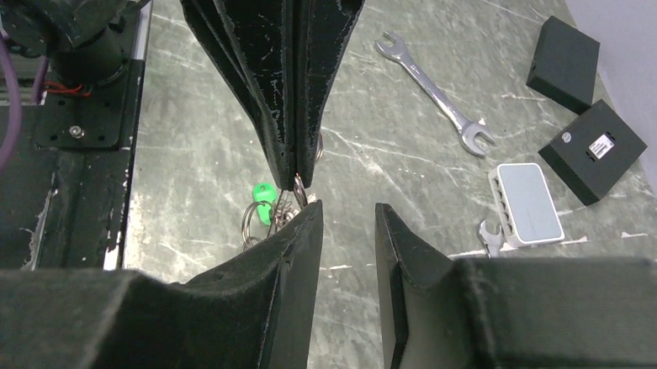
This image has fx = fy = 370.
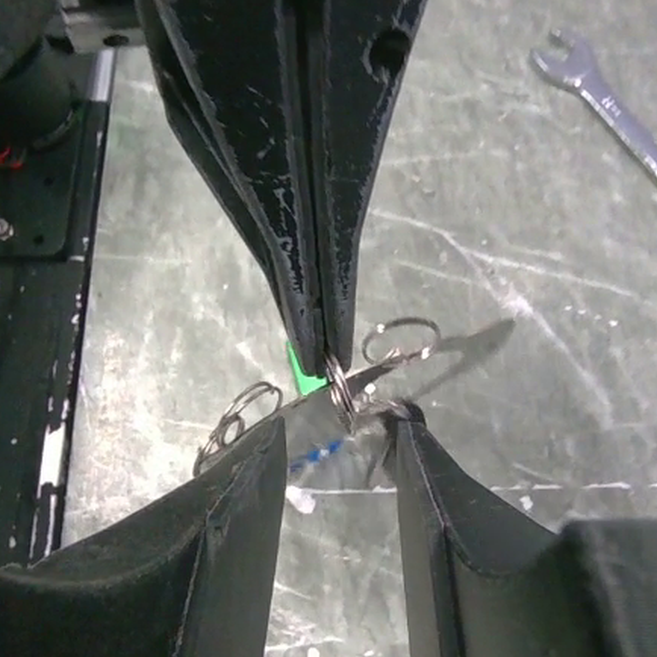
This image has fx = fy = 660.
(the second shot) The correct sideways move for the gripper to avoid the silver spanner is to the left.
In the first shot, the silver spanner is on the right.
